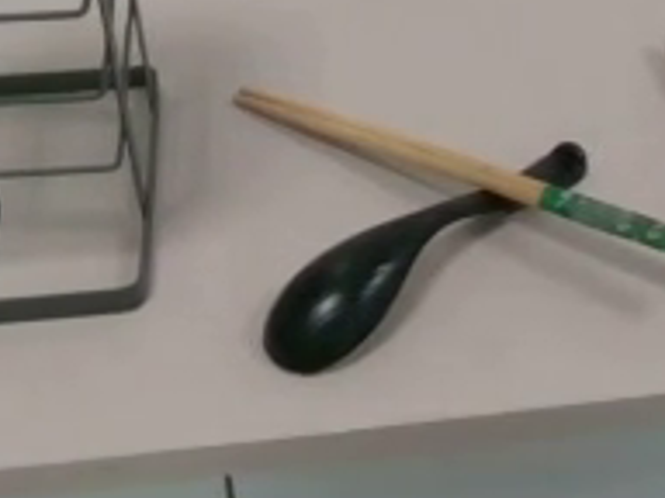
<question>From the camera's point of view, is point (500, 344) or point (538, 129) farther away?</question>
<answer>Point (538, 129)</answer>
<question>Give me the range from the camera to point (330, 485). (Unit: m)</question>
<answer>0.407 m</answer>
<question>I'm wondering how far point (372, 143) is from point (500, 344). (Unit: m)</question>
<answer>0.118 m</answer>
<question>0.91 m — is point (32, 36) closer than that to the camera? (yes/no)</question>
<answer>Yes</answer>
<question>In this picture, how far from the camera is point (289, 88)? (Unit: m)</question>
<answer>0.535 m</answer>
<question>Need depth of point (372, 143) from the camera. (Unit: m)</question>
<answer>0.484 m</answer>
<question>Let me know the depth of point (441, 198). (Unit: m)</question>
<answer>0.469 m</answer>
